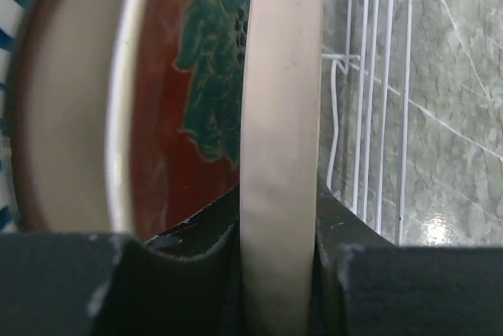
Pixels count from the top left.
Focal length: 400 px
**Question:** How far must you still advance to be level with the dish rack located at (x=360, y=151)?
(A) 146 mm
(B) 99 mm
**Answer:** B

**Question:** How far left or right should I steer the arm to line up with the dish rack located at (x=360, y=151)?
(A) left by 50 mm
(B) right by 50 mm
**Answer:** B

